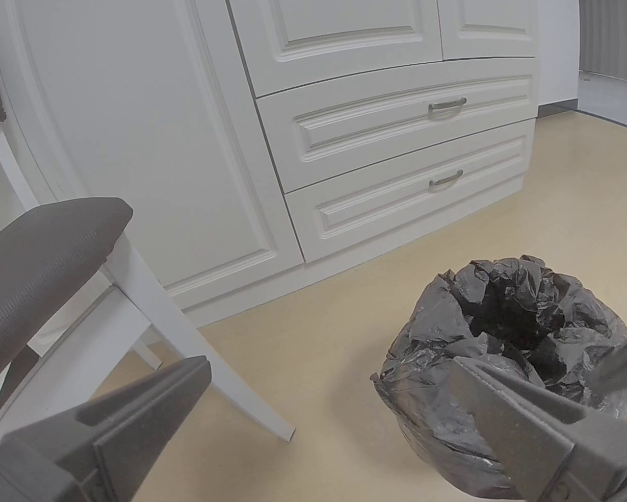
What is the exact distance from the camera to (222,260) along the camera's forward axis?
541 mm

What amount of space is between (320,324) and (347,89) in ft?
1.565

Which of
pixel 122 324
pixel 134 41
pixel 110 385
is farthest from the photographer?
pixel 110 385

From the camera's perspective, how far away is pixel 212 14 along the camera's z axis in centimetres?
29.3

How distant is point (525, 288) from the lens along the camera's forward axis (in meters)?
0.230

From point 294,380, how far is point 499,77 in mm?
839

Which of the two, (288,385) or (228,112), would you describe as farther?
(288,385)

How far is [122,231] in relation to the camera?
0.149m

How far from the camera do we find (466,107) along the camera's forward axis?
1.648ft

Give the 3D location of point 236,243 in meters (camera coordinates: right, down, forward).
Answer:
(-0.158, -0.014, 0.529)

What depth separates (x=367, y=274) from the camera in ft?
2.149

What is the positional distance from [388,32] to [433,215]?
1.516 feet

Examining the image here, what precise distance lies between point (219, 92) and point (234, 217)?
0.227 meters

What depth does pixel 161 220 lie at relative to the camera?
0.452m

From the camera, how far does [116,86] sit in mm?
306

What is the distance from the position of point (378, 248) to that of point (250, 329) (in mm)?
375

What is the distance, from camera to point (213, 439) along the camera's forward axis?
0.413m

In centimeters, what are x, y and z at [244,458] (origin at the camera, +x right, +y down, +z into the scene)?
(-11.9, 35.3, 37.8)

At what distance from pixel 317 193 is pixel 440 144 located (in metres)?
0.315

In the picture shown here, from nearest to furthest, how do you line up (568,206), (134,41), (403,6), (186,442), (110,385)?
(134,41) < (403,6) < (186,442) < (110,385) < (568,206)

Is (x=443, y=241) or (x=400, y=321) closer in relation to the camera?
(x=400, y=321)

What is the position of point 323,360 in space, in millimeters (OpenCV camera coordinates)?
(18, 216, 502)

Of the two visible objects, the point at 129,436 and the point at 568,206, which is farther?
the point at 568,206
